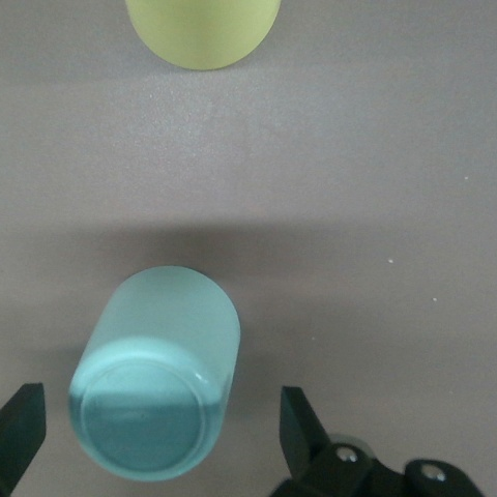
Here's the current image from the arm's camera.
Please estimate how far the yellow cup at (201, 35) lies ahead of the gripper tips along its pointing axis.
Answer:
approx. 0.7 in
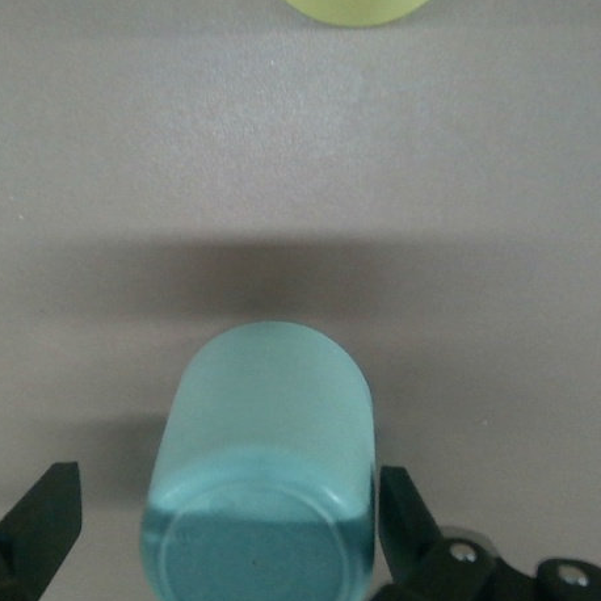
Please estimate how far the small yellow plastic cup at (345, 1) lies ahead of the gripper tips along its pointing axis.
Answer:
approx. 0.3 in
